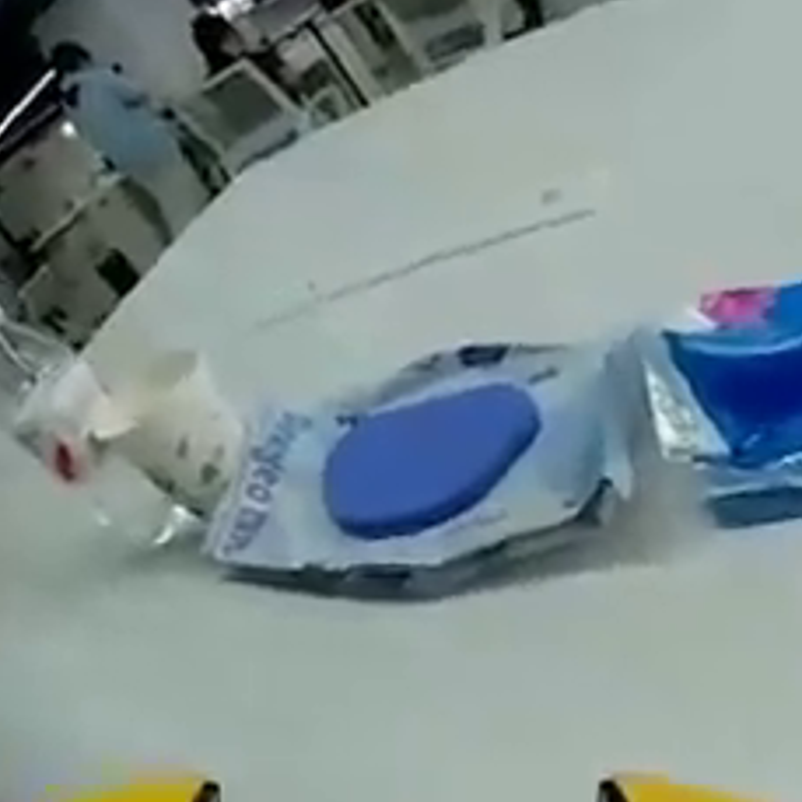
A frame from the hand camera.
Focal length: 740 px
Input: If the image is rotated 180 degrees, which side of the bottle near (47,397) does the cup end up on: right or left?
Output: Left.
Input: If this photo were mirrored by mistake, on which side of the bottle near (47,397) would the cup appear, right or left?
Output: Left.
